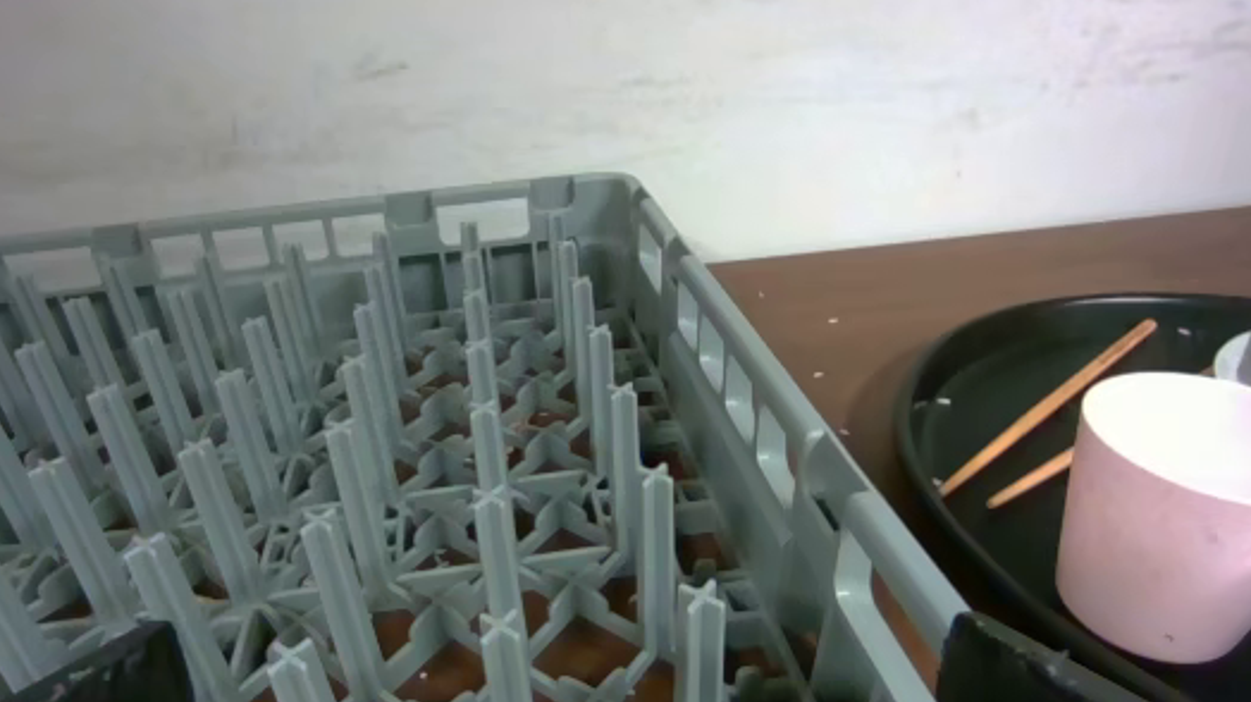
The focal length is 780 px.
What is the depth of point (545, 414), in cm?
43.9
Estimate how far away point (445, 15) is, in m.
0.53
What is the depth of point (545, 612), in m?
0.31
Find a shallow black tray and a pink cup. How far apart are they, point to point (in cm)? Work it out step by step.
Shallow black tray: pixel (1006, 356), depth: about 46.6 cm
Pink cup: pixel (1197, 519), depth: about 23.6 cm
Offset in the image plane: about 9.2 cm
Depth offset = 46.6 - 23.6 = 23.0 cm
Total distance = sqrt(offset in the image plane^2 + depth offset^2) = sqrt(9.2^2 + 23.0^2) = 24.8 cm
